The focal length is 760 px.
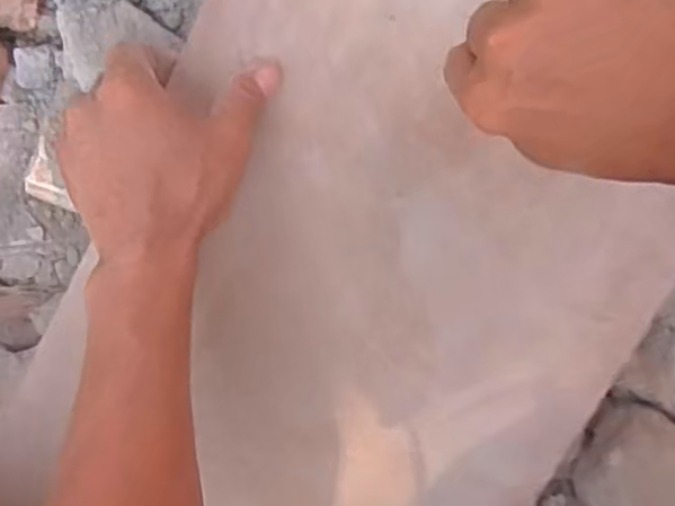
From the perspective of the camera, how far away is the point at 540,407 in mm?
453

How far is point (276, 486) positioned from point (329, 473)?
0.032 m

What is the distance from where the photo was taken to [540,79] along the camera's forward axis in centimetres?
29.9

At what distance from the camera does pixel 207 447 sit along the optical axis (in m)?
0.414

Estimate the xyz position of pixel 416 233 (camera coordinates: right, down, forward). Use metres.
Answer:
(0.039, -0.010, 0.419)

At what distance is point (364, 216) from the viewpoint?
1.354ft

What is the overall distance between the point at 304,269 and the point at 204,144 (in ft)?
0.338

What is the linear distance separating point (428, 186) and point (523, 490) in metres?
0.194

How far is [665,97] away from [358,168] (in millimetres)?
163

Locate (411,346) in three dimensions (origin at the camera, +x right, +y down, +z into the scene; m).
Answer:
(0.038, 0.053, 0.433)

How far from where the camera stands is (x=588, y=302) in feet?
1.483

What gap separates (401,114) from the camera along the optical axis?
1.345 ft

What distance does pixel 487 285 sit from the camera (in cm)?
43.3

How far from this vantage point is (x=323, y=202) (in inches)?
16.05

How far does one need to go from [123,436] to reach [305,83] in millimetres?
208

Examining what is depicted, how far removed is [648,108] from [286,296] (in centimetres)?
19.9

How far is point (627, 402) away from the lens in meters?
0.510

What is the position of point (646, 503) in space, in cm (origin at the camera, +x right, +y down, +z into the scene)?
(17.6, 14.7, 47.0)
